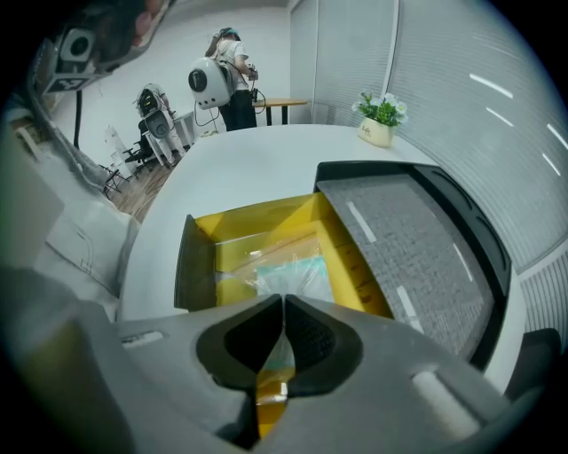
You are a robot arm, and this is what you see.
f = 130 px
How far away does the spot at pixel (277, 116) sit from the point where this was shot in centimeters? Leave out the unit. 235.9
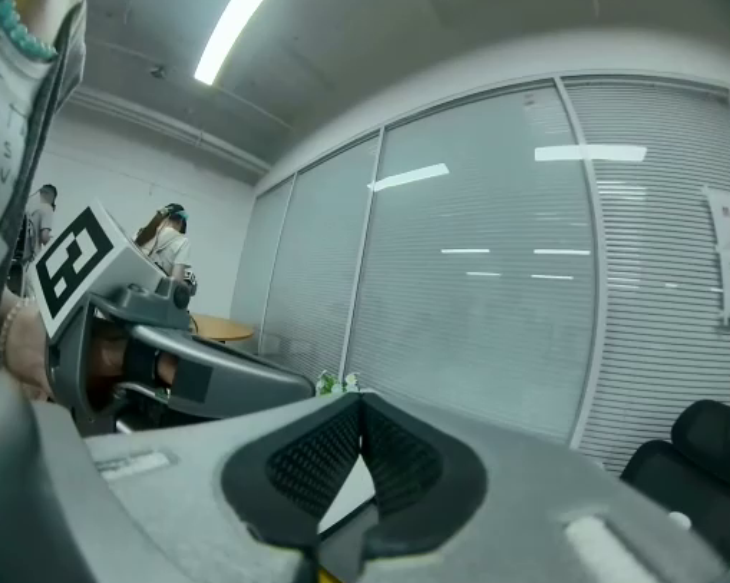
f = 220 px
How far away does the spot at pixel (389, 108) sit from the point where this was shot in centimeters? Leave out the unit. 136.6
